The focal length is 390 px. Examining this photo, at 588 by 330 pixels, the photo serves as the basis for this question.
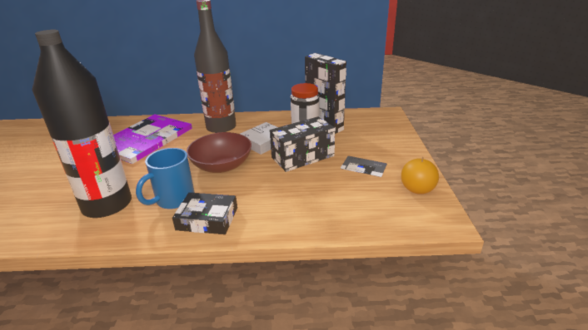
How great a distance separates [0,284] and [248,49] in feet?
3.907

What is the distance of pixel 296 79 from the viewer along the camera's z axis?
4.247 ft

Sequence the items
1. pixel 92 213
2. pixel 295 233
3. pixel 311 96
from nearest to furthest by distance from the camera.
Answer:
pixel 295 233
pixel 92 213
pixel 311 96

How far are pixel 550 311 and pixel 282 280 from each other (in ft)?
2.798

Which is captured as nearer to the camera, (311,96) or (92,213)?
(92,213)

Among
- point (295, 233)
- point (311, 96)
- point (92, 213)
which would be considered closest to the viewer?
point (295, 233)

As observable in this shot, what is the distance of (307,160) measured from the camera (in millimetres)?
807

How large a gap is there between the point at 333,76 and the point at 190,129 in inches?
15.05

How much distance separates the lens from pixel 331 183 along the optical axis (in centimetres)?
75.4

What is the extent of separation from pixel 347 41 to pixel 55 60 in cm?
87.9

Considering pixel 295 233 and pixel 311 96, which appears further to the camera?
pixel 311 96

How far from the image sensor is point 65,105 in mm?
577

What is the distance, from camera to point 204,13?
0.820m

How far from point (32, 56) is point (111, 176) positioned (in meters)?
0.862

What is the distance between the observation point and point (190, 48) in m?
1.235

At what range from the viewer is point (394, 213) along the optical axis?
0.673m

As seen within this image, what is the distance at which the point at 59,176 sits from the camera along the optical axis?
0.807 m

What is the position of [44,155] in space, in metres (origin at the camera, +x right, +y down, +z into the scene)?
(-0.563, -0.023, 0.884)

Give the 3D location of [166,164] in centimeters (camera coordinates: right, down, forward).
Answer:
(-23.8, -0.2, 72.9)

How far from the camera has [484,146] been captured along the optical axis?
6.795ft

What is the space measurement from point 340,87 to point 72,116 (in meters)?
0.532

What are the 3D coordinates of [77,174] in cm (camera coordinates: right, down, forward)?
(-35.4, 1.6, 64.1)

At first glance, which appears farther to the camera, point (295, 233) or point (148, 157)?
point (148, 157)
